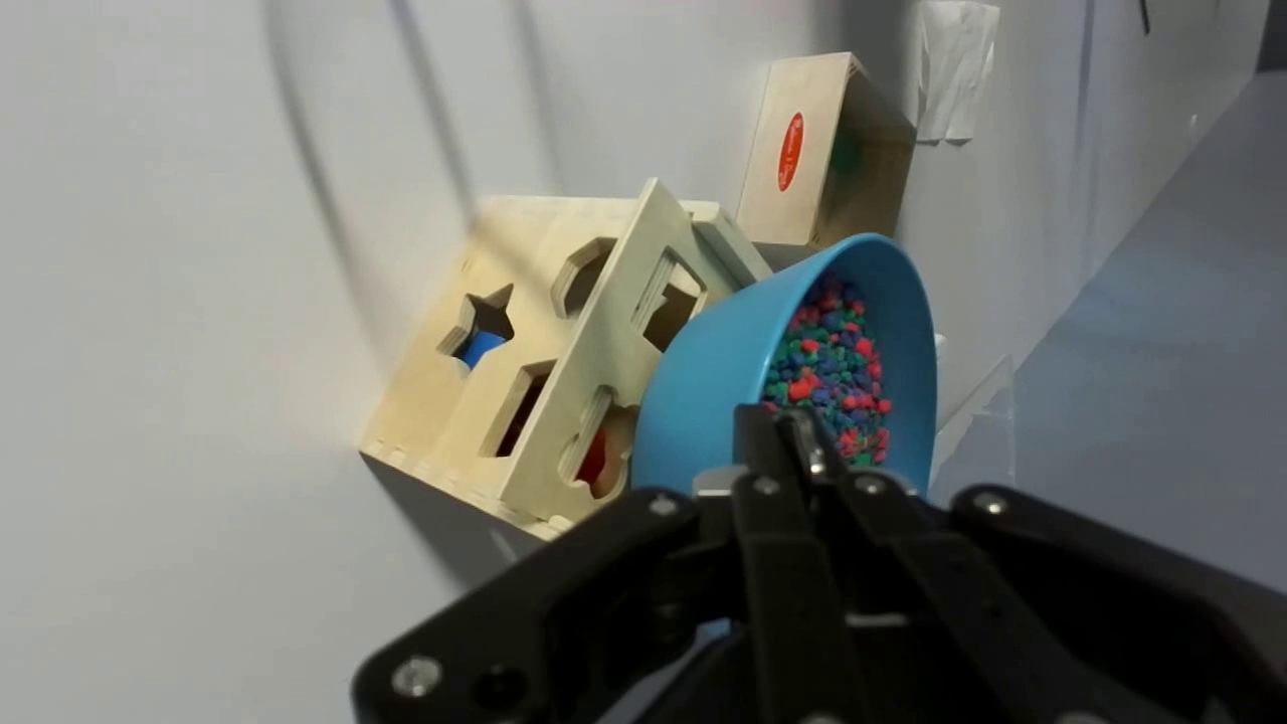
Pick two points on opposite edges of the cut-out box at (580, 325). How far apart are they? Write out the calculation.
Physical span ~ 13.3 cm
Endpoints: (484, 510), (656, 182)
Span in the image = sqrt((656 - 484)**2 + (510 - 182)**2) = 370 px
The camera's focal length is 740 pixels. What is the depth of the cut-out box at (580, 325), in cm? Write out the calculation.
Depth = focal length * physical span / span in the image = 740 * 13.3 / 370 = 26.6 cm
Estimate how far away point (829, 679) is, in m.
0.075
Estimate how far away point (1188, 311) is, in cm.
125.4
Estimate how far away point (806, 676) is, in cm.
7.6
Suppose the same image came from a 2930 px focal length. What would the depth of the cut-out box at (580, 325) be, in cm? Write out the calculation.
Depth = focal length * physical span / span in the image = 2930 * 13.3 / 370 = 105.3 cm
